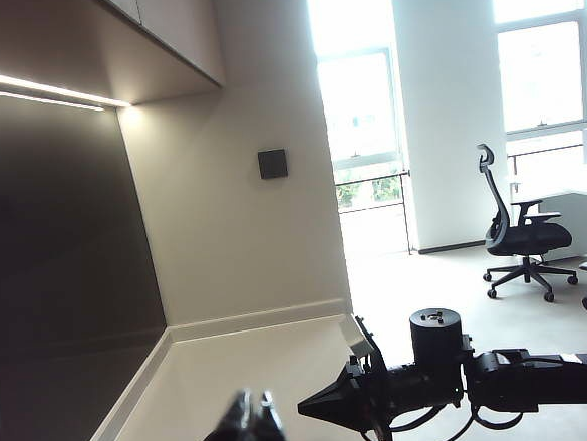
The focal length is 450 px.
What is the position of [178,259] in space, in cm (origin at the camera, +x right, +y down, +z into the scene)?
(-37.1, 12.6, 146.8)

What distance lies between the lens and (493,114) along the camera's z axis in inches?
163.76

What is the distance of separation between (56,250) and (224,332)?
676 millimetres

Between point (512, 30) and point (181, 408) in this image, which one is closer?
point (181, 408)

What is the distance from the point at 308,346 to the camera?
1.31 m

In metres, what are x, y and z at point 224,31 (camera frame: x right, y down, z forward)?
(-0.200, -0.546, 1.336)

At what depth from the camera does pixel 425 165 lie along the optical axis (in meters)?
4.26

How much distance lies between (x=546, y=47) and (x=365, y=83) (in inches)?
64.57

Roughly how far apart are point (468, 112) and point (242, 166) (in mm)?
3357

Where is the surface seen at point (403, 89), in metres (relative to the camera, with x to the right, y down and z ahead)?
(0.997, -1.178, 4.135)

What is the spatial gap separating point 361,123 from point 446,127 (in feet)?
2.52

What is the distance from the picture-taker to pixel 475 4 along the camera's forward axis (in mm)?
3983

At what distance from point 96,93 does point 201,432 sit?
0.83 meters

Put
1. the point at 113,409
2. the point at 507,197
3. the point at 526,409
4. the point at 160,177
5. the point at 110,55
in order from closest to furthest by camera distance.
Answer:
the point at 526,409, the point at 110,55, the point at 113,409, the point at 160,177, the point at 507,197

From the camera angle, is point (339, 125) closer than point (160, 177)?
No

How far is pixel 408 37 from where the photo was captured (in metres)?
4.04

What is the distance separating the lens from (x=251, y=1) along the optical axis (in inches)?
52.05

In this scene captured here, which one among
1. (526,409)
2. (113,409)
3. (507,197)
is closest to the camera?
(526,409)

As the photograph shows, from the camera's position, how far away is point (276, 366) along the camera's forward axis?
1.23 metres

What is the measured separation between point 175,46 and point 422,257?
3.81 m

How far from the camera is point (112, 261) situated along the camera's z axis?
119.9cm

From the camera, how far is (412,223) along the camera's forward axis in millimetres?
4477

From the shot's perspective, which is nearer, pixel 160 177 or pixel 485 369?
pixel 485 369
